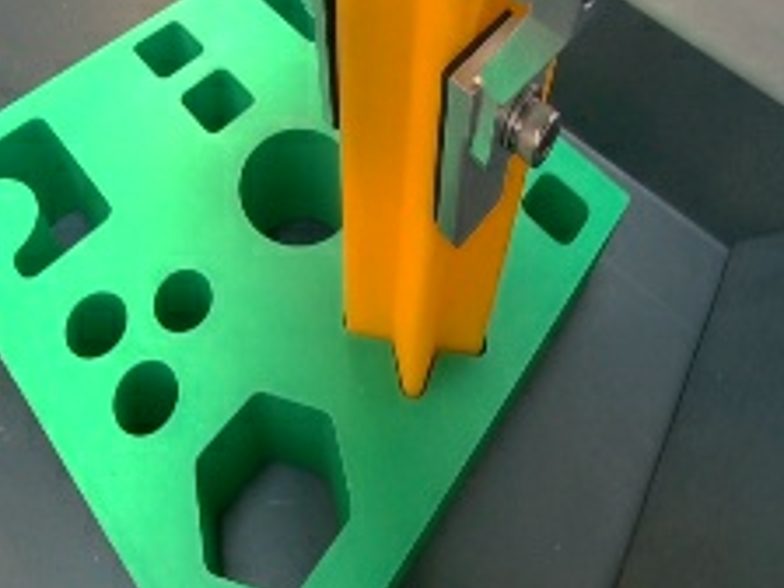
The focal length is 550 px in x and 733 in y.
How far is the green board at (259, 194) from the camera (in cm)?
22.3
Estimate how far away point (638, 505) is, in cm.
23.8
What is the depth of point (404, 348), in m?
0.19
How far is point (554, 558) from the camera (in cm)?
22.5
